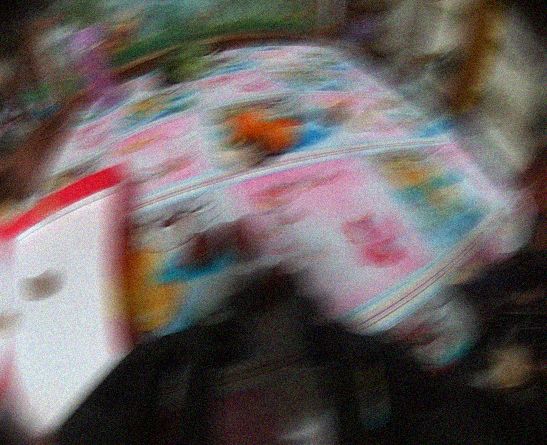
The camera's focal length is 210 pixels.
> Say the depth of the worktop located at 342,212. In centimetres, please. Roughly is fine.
Approximately 16 cm.
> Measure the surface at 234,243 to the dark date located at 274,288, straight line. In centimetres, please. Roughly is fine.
Approximately 4 cm.
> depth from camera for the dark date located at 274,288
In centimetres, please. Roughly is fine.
Approximately 12 cm.
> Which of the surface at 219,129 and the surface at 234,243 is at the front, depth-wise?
The surface at 234,243.
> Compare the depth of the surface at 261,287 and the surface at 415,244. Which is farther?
The surface at 415,244.
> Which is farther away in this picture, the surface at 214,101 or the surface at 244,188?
The surface at 214,101.
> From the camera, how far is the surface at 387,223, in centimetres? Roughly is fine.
Approximately 15 cm.
